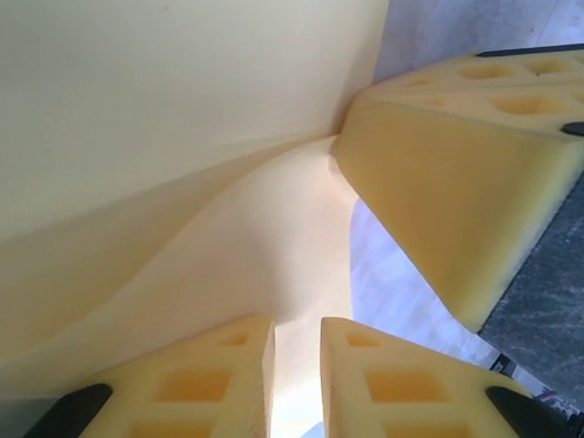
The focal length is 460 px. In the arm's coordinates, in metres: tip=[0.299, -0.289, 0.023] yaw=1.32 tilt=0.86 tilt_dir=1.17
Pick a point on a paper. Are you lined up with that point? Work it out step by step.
Paper: pixel (138, 60)
Going straight down, the gripper lands at: (270, 317)
Gap right in the image ~ -0.019 m
Gap up in the image ~ 0.060 m
Image right, in the arm's axes = (cos(yaw), sin(yaw)) = (cos(1.32), sin(1.32)) = (0.248, 0.969)
Image up, in the arm's axes = (-sin(yaw), cos(yaw)) = (-0.969, 0.248)
Move = gap right * image right + gap up * image up = -0.019 * (0.248, 0.969) + 0.060 * (-0.969, 0.248) = (-0.063, -0.004) m
New position = tip + move = (0.299, -0.289) + (-0.063, -0.004) = (0.236, -0.293) m
Length of the move = sqrt((-0.063)**2 + (-0.004)**2) = 0.063 m
Lined up (within 0.02 m)? 0.063 >= 0.02, so no
